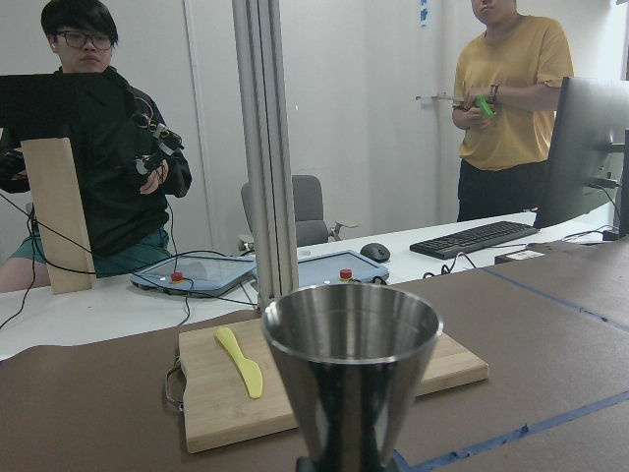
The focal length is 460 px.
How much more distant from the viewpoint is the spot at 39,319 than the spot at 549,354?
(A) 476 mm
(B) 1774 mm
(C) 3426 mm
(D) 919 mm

A

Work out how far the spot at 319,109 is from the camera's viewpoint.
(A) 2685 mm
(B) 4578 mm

A

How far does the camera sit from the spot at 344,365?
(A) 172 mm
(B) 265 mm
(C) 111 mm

A

